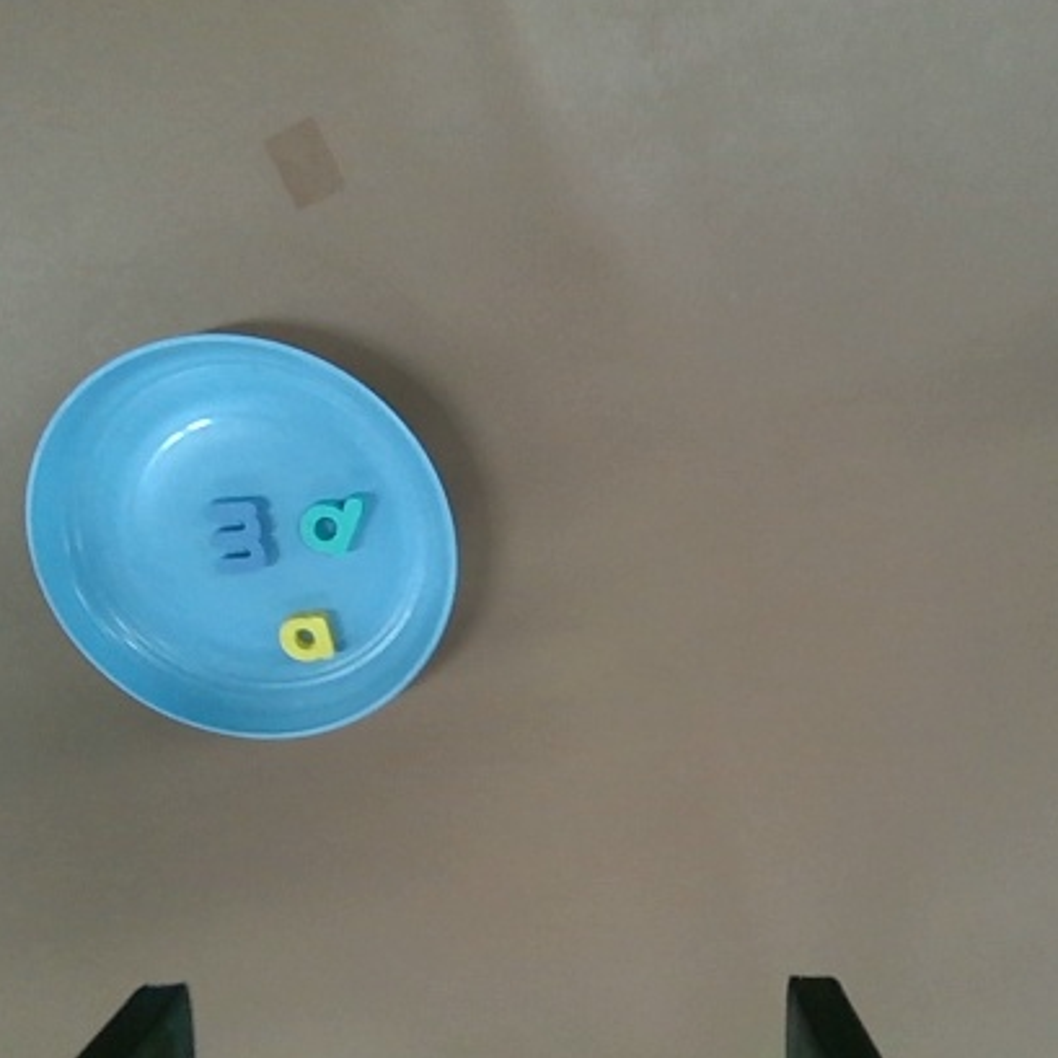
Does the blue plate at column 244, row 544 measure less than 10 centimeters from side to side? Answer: No
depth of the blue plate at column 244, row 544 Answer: 47.9 centimeters
